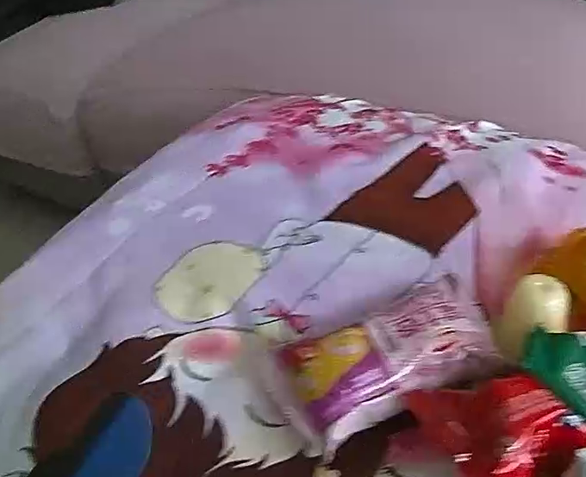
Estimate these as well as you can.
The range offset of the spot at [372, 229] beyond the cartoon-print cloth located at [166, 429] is 82mm.
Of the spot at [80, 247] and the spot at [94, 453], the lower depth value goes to the spot at [94, 453].
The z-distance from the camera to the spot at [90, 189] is 858mm.
